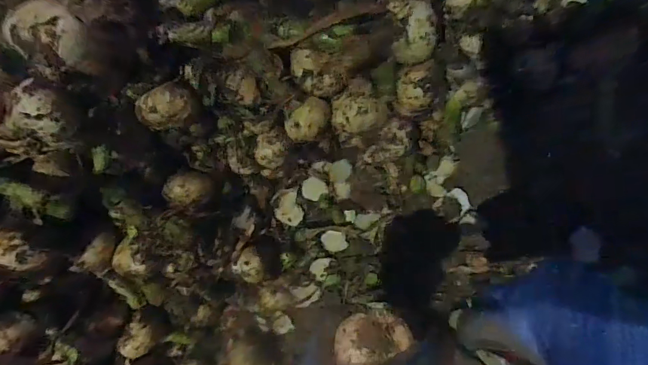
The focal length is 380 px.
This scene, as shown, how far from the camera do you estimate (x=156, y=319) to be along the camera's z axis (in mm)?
486

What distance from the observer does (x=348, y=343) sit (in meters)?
0.239

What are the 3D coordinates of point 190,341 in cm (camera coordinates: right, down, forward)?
(-17.5, 20.8, 50.5)

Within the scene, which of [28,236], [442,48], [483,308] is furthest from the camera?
[442,48]

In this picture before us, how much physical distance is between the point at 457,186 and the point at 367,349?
27.8 centimetres

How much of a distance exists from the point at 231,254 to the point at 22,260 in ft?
0.653

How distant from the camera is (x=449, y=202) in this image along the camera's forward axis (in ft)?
1.484

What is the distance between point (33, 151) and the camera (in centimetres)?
28.6

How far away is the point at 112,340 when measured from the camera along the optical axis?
0.450 m

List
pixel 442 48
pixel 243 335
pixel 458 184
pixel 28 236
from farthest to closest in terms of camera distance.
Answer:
pixel 243 335, pixel 458 184, pixel 442 48, pixel 28 236

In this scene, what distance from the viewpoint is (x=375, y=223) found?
1.542 ft

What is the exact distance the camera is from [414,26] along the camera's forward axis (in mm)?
325

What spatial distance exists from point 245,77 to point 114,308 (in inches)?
12.14

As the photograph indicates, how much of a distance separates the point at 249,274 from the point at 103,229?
0.541ft

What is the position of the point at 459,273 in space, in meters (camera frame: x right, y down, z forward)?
(0.159, 0.106, 0.451)

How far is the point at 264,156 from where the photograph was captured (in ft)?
1.304

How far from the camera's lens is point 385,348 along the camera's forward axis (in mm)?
234

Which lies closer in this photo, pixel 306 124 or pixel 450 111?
pixel 306 124

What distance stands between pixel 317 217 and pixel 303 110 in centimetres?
18.0

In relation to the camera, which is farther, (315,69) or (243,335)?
(243,335)

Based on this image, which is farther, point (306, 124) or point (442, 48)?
point (442, 48)

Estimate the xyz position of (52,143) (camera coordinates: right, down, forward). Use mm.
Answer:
(-205, -29, 291)

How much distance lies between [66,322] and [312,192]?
297mm
